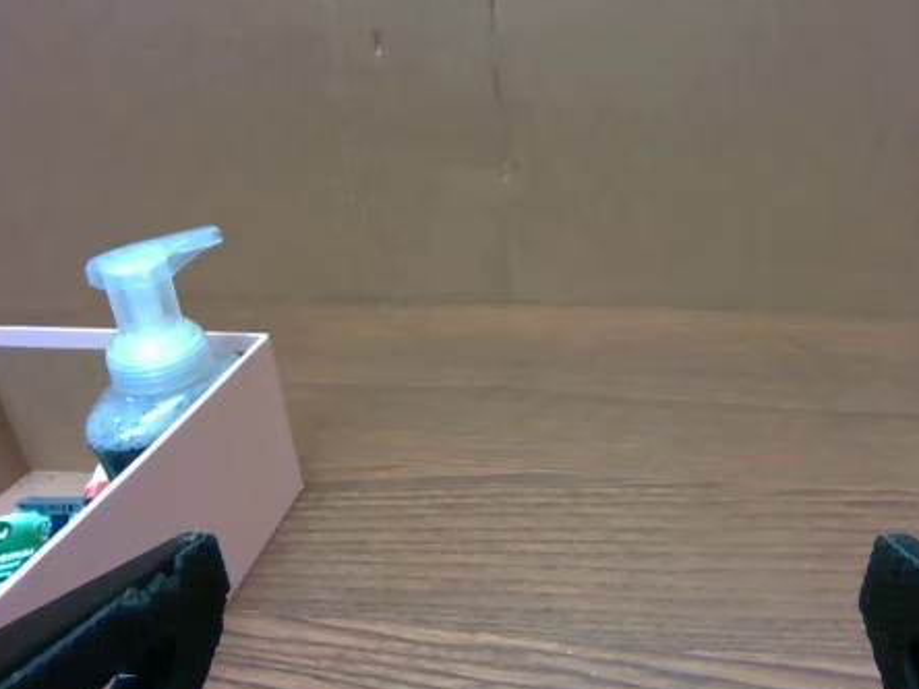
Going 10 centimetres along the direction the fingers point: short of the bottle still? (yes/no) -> Yes
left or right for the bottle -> Left
